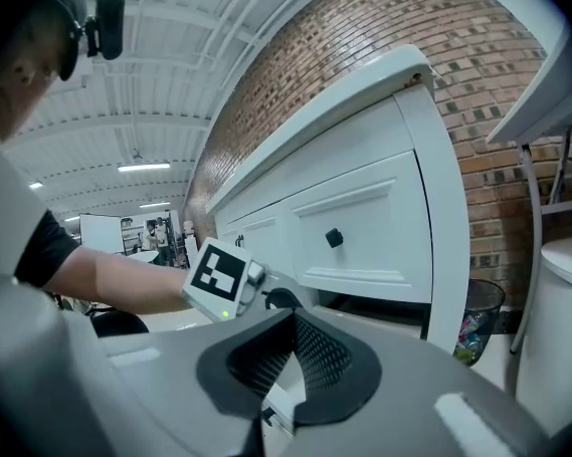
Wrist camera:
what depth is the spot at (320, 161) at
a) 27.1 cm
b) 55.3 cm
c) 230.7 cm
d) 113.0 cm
a) 27.1 cm
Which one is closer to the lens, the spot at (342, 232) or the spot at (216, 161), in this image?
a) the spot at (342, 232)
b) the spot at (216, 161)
a) the spot at (342, 232)
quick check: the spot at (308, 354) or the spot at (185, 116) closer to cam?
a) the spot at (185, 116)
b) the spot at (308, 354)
b) the spot at (308, 354)
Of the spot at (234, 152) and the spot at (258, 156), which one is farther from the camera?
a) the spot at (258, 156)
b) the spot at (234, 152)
b) the spot at (234, 152)
